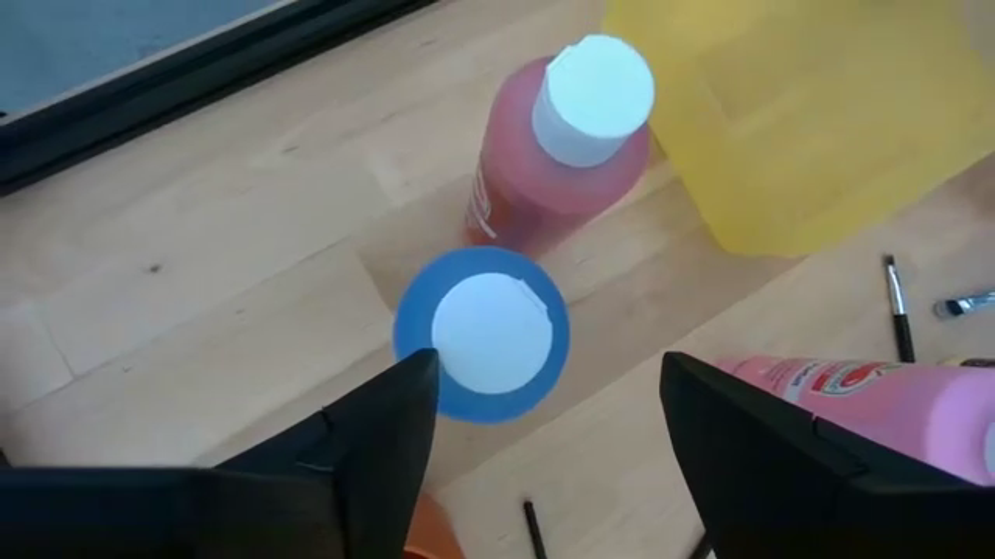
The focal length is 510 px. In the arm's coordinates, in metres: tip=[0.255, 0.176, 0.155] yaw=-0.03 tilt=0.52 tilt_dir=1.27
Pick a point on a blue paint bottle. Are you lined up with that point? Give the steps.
Blue paint bottle: pixel (481, 336)
Where the gripper would land: (533, 371)
Offset right in the image: about -0.013 m
Offset up in the image: about 0.008 m
Image right, in the arm's axes = (cos(yaw), sin(yaw)) = (cos(-0.03), sin(-0.03)) = (1.000, -0.030)
Image up, in the arm's axes = (-sin(yaw), cos(yaw)) = (0.030, 1.000)
Move = offset right * image right + offset up * image up = -0.013 * (1.000, -0.030) + 0.008 * (0.030, 1.000) = (-0.013, 0.008) m
Target = tip + move = (0.255, 0.176) + (-0.013, 0.008) = (0.242, 0.184) m
Distance to move = sqrt((-0.013)^2 + 0.008^2) = 0.015 m
Lined up (within 0.02 m)? 0.015 < 0.02, so yes
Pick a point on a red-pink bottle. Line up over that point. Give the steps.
Red-pink bottle: pixel (566, 148)
Where the gripper would land: (533, 371)
Offset right in the image: about 0.009 m
Offset up in the image: about 0.058 m
Image right, in the arm's axes = (cos(yaw), sin(yaw)) = (cos(-0.03), sin(-0.03)) = (1.000, -0.030)
Image up, in the arm's axes = (-sin(yaw), cos(yaw)) = (0.030, 1.000)
Move = offset right * image right + offset up * image up = 0.009 * (1.000, -0.030) + 0.058 * (0.030, 1.000) = (0.011, 0.058) m
Target = tip + move = (0.255, 0.176) + (0.011, 0.058) = (0.266, 0.234) m
Distance to move = sqrt(0.011^2 + 0.058^2) = 0.059 m
Lined up to begin with (within 0.02 m)? 0.059 >= 0.02, so no
